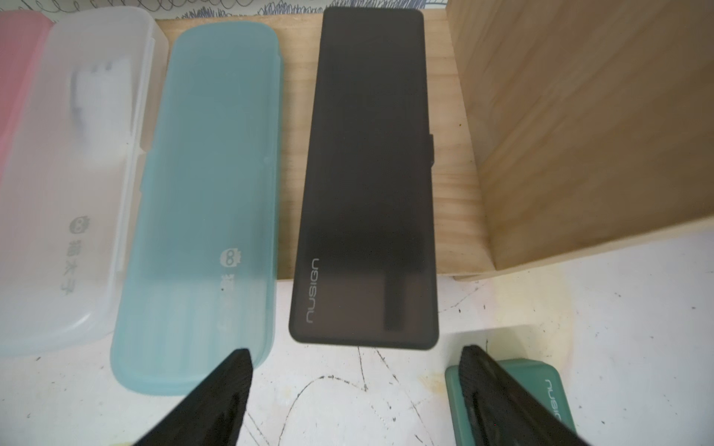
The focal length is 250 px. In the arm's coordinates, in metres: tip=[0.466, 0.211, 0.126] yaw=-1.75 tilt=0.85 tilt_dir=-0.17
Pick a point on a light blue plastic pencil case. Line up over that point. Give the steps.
Light blue plastic pencil case: pixel (208, 193)
Where the gripper would land: (355, 356)
Offset right in the picture ≈ -0.083 m
Offset up in the picture ≈ 0.075 m
Picture right, in the arm's axes = (cos(yaw), sin(yaw)) = (cos(-1.75), sin(-1.75)) = (-0.178, -0.984)
Picture up, in the arm's axes = (-sin(yaw), cos(yaw)) = (0.984, -0.178)
Move = offset right × picture right + offset up × picture up = -0.083 × (-0.178, -0.984) + 0.075 × (0.984, -0.178) = (0.089, 0.068) m
Target = tip + move = (0.466, 0.211) + (0.089, 0.068) = (0.555, 0.279) m
Length of the move = √(0.089² + 0.068²) = 0.112 m
Lined up before moving (within 0.02 m)? 0.112 ≥ 0.02, so no
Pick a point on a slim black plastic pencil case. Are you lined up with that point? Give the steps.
Slim black plastic pencil case: pixel (370, 173)
Where the gripper would land: (355, 356)
Offset right in the picture ≈ 0.008 m
Offset up in the picture ≈ 0.083 m
Picture right, in the arm's axes = (cos(yaw), sin(yaw)) = (cos(-1.75), sin(-1.75)) = (-0.178, -0.984)
Picture up, in the arm's axes = (-sin(yaw), cos(yaw)) = (0.984, -0.178)
Move = offset right × picture right + offset up × picture up = 0.008 × (-0.178, -0.984) + 0.083 × (0.984, -0.178) = (0.080, -0.023) m
Target = tip + move = (0.466, 0.211) + (0.080, -0.023) = (0.546, 0.188) m
Length of the move = √(0.080² + (-0.023)²) = 0.083 m
Lined up (within 0.02 m)? 0.083 ≥ 0.02, so no
